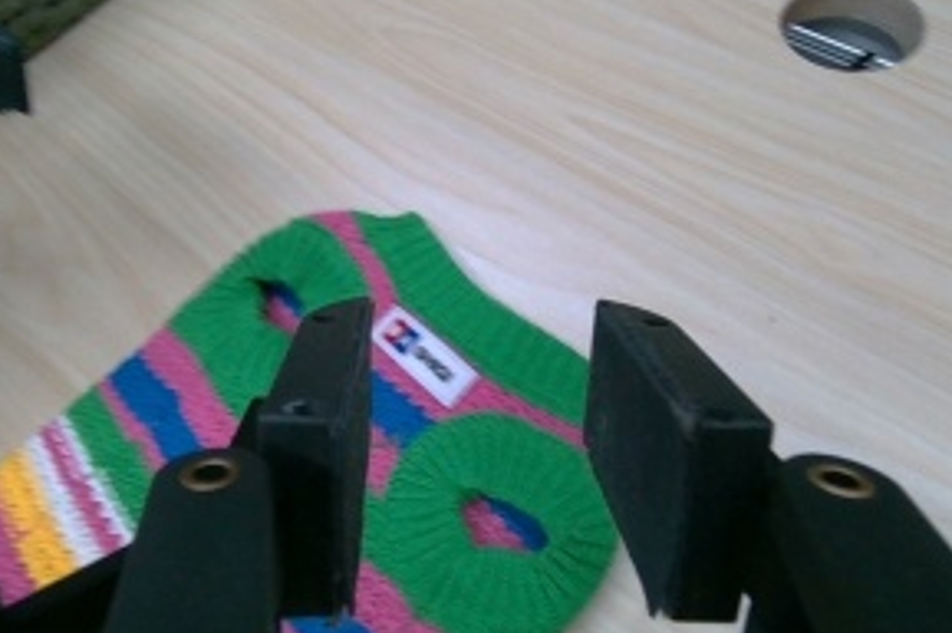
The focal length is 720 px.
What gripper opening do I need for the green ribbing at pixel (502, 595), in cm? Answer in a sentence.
In reality, the green ribbing at pixel (502, 595) is 6.4 cm wide.
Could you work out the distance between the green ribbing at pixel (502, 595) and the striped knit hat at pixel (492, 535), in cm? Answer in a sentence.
A straight line from the green ribbing at pixel (502, 595) to the striped knit hat at pixel (492, 535) would be 1.9 cm long.
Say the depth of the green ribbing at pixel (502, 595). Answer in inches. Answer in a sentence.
Seen from the camera, the green ribbing at pixel (502, 595) lies at a depth of 7.4 in.
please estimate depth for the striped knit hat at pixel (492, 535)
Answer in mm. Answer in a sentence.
Seen from the camera, the striped knit hat at pixel (492, 535) lies at a depth of 205 mm.
